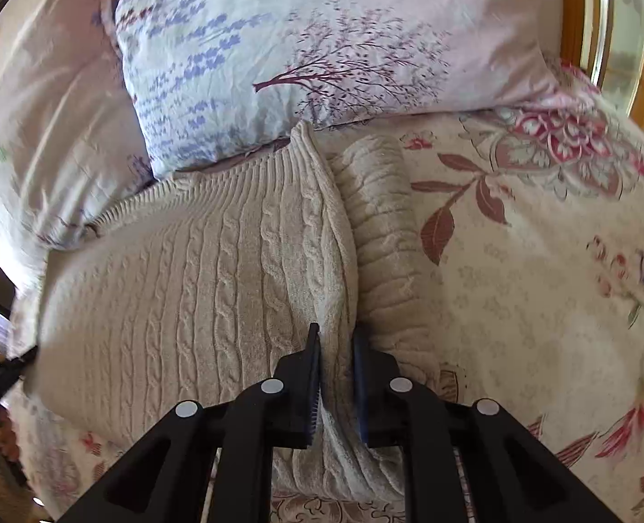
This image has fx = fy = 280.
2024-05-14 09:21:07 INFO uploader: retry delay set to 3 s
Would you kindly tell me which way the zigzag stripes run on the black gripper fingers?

The black gripper fingers have no zigzag stripes; they are plain black with round silver-coloured fasteners.

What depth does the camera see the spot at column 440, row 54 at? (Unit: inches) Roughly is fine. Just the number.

6

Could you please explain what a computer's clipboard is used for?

It temporarily holds copied or cut data so that it can be pasted elsewhere.

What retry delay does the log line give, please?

3 s

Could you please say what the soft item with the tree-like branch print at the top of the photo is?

It is a pillow in a printed pillowcase.

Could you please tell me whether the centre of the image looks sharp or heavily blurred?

Fairly sharp

